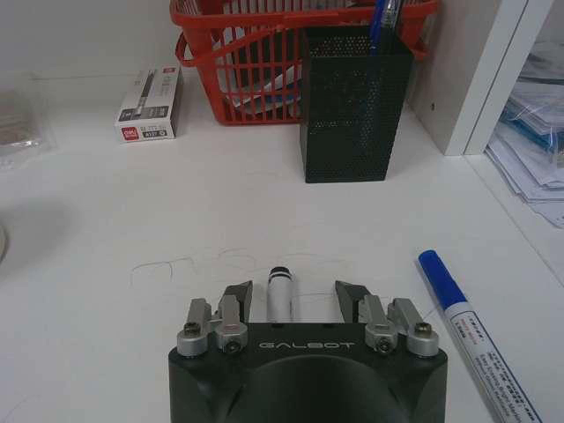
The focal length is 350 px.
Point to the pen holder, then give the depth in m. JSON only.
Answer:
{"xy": [354, 100], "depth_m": 0.254}

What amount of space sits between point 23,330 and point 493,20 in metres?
0.387

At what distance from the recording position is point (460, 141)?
1.056 feet

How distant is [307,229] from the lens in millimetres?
270

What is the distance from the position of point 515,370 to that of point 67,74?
1.963 feet

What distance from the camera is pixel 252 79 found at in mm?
336

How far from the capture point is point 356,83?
24.5 centimetres

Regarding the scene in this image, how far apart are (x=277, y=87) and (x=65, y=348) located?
0.922ft

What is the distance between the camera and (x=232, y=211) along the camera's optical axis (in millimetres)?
286

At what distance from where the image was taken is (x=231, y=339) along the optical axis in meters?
0.121

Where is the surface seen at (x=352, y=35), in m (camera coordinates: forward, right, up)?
(0.287, 0.062, 0.150)

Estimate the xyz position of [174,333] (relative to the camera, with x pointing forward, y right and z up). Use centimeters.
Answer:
(21.0, -6.4, -7.3)

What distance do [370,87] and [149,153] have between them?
22.5 centimetres

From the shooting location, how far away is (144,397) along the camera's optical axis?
18.5 cm

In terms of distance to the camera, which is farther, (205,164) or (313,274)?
(205,164)

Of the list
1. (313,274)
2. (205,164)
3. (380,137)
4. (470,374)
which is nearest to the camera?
(470,374)

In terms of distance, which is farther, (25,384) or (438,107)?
(438,107)

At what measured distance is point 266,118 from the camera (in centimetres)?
37.7
